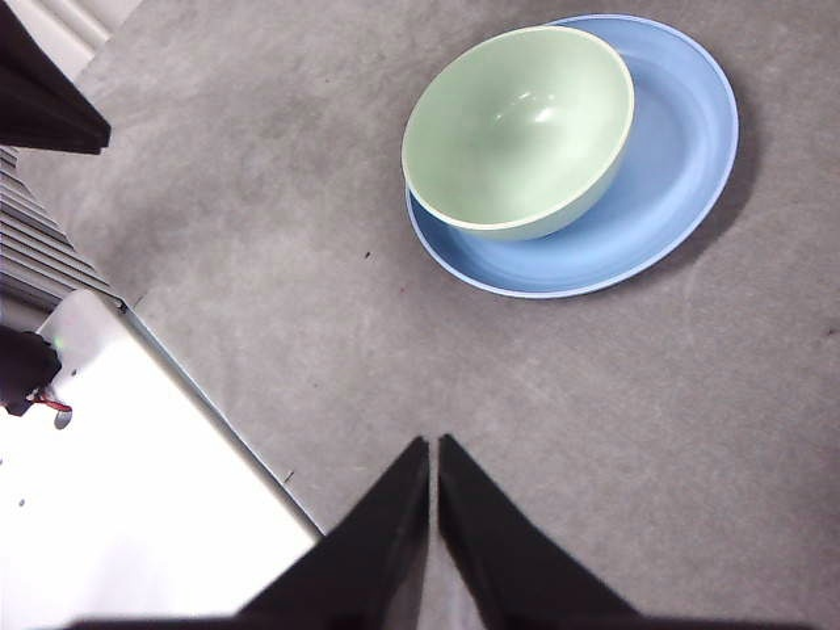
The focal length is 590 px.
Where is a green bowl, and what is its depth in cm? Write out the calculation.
Pixel: (515, 141)
Endpoints: (482, 235), (552, 27)
Size in pixels = sqrt((552 - 482)^2 + (235 - 27)^2) = 219 px
Actual size ≈ 13.5 cm
Depth = focal length * actual size / size in pixels = 590 * 13.5 / 219 = 36.4 cm
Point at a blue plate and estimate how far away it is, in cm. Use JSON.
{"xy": [670, 183], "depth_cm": 35.1}
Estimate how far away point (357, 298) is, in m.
0.412
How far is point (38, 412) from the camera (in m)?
0.492
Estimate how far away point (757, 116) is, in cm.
34.9
